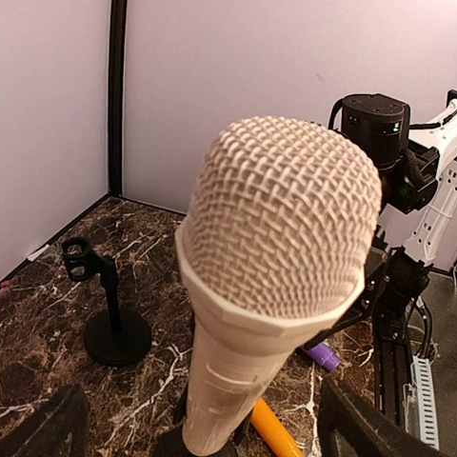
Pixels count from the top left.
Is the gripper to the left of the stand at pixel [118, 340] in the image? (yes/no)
no

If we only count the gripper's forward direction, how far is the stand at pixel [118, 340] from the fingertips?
Estimated 12.2 inches.

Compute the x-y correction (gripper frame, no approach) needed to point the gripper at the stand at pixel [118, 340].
Move the gripper 4.9 inches to the left and 10.6 inches down.

